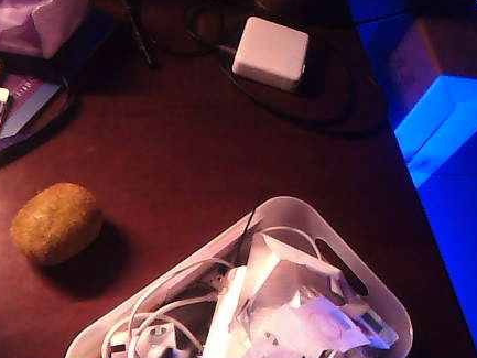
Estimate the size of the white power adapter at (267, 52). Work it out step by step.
Physical span ~ 7.9 cm
Endpoints: (239, 43), (304, 64)
Span in the image = sqrt((304 - 239)**2 + (64 - 43)**2) = 68 px
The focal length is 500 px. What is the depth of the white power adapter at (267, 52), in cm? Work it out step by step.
Distance from the camera = focal length * physical span / span in the image = 500 * 7.9 / 68 = 58.1 cm
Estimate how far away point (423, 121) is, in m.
0.685
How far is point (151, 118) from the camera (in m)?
0.531
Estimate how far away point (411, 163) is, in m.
0.772
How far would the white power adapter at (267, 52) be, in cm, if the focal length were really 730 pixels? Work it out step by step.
Distance from the camera = focal length * physical span / span in the image = 730 * 7.9 / 68 = 84.8 cm
